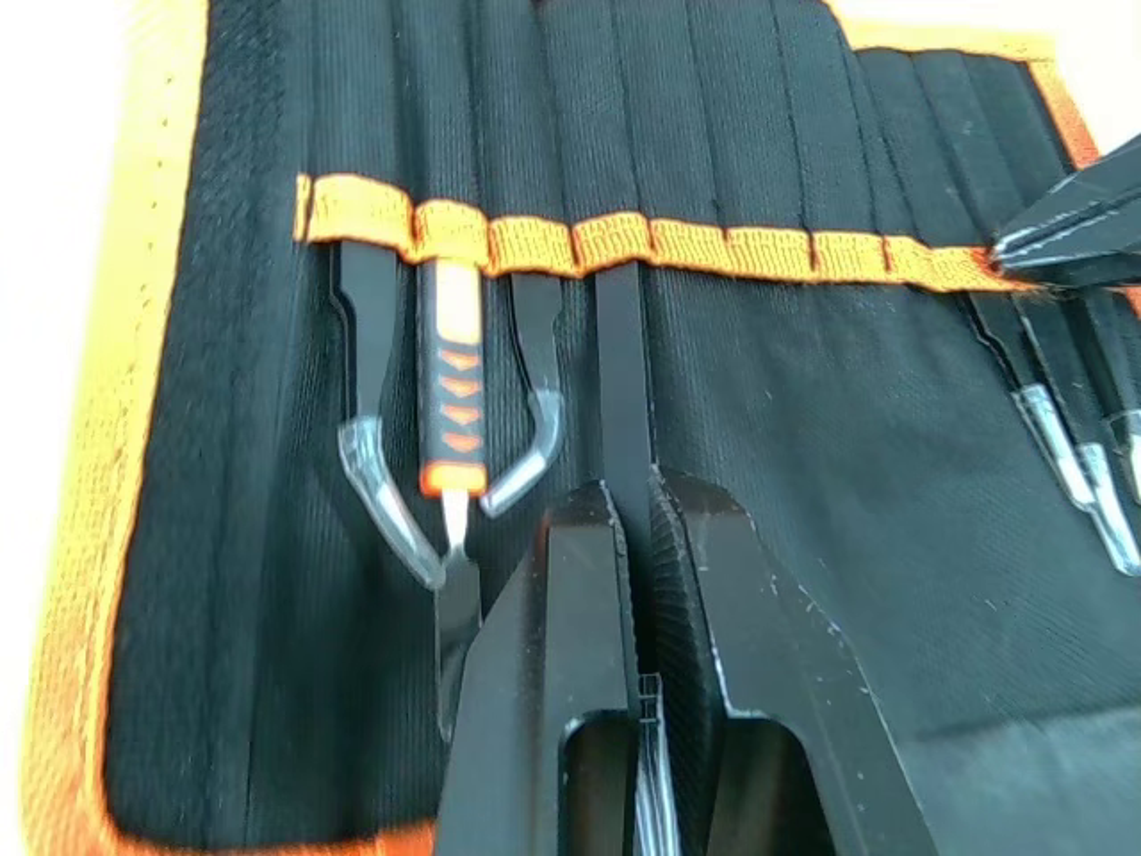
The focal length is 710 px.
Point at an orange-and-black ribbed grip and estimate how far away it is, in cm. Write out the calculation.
Pixel: (453, 436)
Endpoints: (446, 260), (454, 489)
Size in the image = sqrt((454 - 446)**2 + (489 - 260)**2) = 229 px
Real size ~ 3.6 cm
Distance = focal length * real size / size in the image = 710 * 3.6 / 229 = 11.2 cm
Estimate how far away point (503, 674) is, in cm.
6.2
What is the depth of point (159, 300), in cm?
10.1
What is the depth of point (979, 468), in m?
0.127
